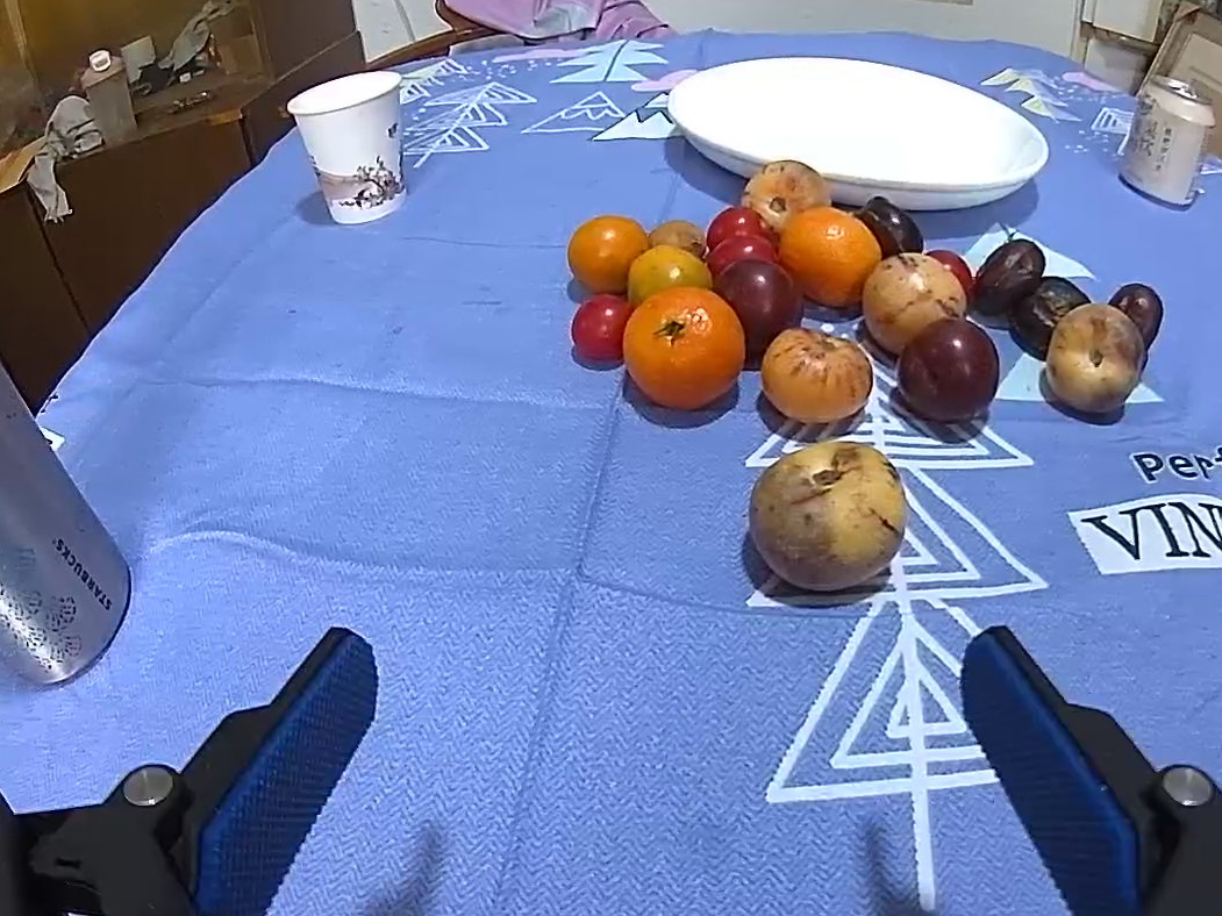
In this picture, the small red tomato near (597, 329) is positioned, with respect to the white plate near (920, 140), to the left.
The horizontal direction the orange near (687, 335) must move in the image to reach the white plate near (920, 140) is right.
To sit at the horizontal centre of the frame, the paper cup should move right.
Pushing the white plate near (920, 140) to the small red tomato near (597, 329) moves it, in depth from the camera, closer
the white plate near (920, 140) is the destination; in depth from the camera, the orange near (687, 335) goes farther
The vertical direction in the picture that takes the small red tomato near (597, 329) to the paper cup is up.
